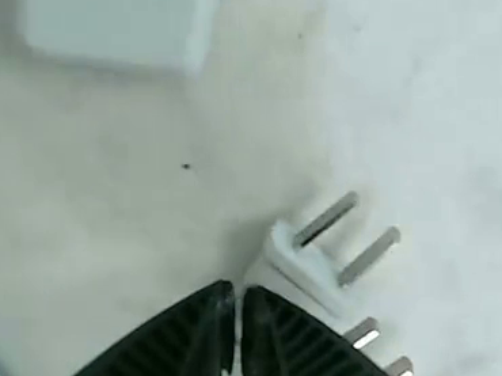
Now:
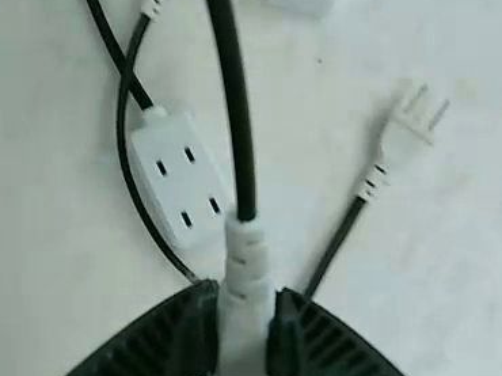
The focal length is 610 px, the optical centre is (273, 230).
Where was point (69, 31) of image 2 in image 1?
out of view
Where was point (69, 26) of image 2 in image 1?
out of view
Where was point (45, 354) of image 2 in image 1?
out of view
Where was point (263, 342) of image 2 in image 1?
moved
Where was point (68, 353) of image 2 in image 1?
out of view
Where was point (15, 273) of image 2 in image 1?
out of view
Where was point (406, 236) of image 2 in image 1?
out of view
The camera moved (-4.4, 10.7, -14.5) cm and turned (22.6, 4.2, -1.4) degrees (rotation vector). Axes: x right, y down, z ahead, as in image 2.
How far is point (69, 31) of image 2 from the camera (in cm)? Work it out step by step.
Same point in image 1: out of view, so can't triangulate
Depth by eye ≈ 25.6 cm
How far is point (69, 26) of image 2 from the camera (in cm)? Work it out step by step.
Same point in image 1: out of view, so can't triangulate
Depth by eye ≈ 25.6 cm
